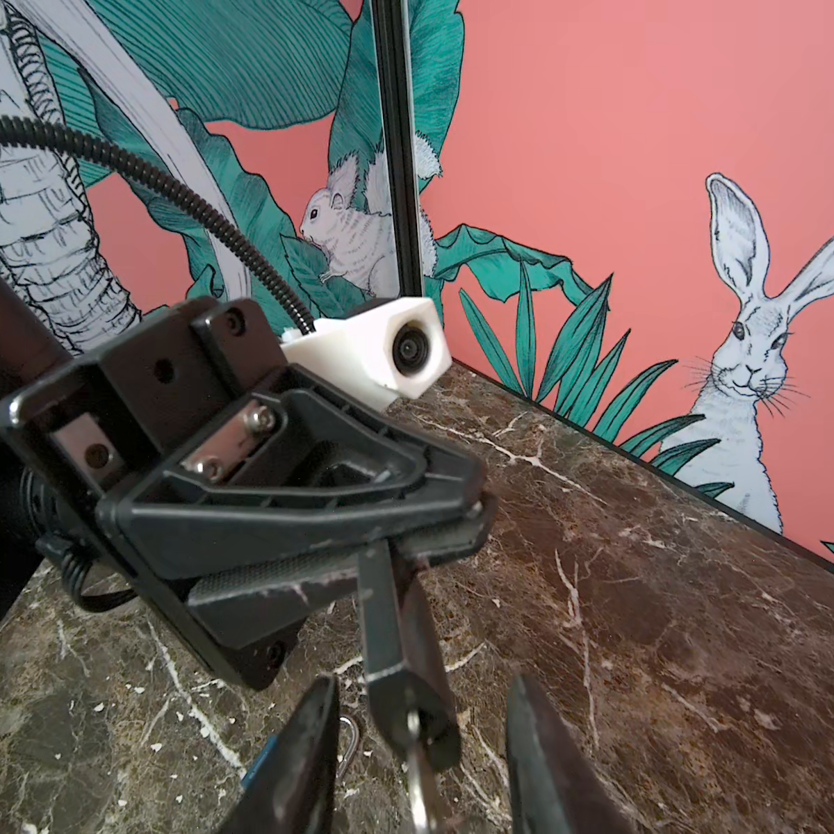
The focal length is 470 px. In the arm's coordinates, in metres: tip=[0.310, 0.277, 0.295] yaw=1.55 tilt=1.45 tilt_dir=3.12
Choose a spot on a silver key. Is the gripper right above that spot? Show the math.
Silver key: at (418, 775)
Where the gripper would land: (412, 700)
Gap right in the image ≈ 0.001 m
Gap up in the image ≈ -0.014 m
Image right, in the arm's axes = (cos(yaw), sin(yaw)) = (cos(1.55), sin(1.55)) = (0.021, 1.000)
Image up, in the arm's axes = (-sin(yaw), cos(yaw)) = (-1.000, 0.021)
Move = gap right * image right + gap up * image up = 0.001 * (0.021, 1.000) + (-0.014) * (-1.000, 0.021) = (0.014, 0.001) m
Goal = tip + move = (0.310, 0.277) + (0.014, 0.001) = (0.324, 0.278) m
Length of the move = sqrt(0.014^2 + 0.001^2) = 0.014 m
Lined up (within 0.02 m)? 0.014 < 0.02, so yes
